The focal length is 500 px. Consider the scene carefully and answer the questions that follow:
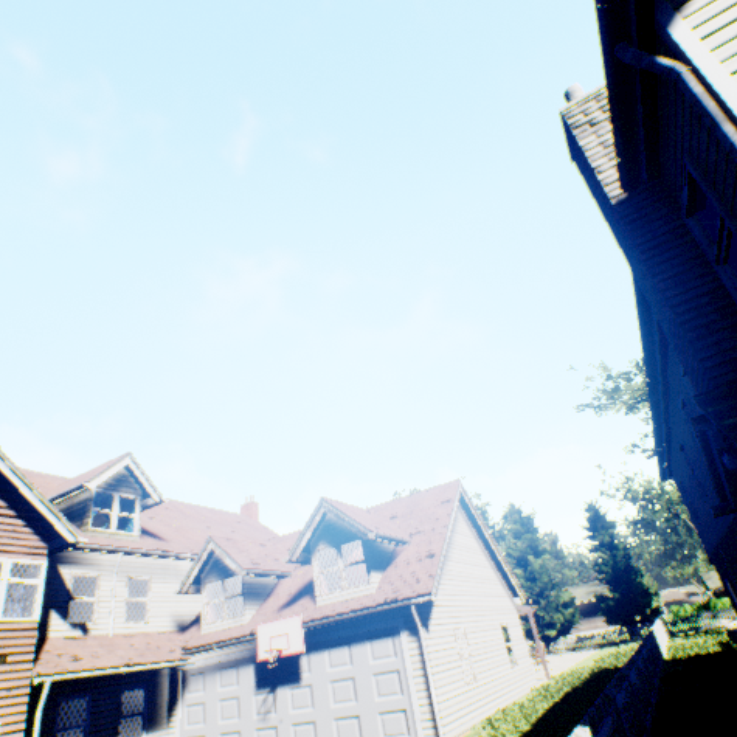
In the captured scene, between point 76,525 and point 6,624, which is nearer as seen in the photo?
point 6,624

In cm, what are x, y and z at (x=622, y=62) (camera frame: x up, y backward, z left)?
(291, -500, -244)

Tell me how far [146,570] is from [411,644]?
10400mm

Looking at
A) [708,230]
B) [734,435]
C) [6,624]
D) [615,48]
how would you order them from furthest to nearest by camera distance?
[6,624] > [708,230] > [615,48] > [734,435]

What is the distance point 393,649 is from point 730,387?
11698mm

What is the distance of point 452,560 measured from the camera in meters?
16.9

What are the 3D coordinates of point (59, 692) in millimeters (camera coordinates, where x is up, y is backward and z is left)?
(-9429, -13702, 8945)

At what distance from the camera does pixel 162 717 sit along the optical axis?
15906 millimetres

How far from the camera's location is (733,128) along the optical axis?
13.1ft

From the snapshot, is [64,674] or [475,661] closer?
[64,674]

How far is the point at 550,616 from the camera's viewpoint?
43.2 m

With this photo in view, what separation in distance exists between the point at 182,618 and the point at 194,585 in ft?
5.07

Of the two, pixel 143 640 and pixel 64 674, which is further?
pixel 143 640

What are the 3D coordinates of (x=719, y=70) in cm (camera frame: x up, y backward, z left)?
(235, -415, -279)

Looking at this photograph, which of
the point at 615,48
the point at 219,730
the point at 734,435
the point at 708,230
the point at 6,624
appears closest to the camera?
the point at 734,435

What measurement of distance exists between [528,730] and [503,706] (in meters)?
5.59

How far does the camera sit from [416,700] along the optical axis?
12.5 metres

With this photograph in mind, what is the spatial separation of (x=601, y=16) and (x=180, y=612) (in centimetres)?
2054

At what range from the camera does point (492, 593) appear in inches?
760

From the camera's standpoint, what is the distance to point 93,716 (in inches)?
559

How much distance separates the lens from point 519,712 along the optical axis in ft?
42.3

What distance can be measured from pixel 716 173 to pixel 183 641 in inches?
769

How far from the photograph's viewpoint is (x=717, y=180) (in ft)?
15.6
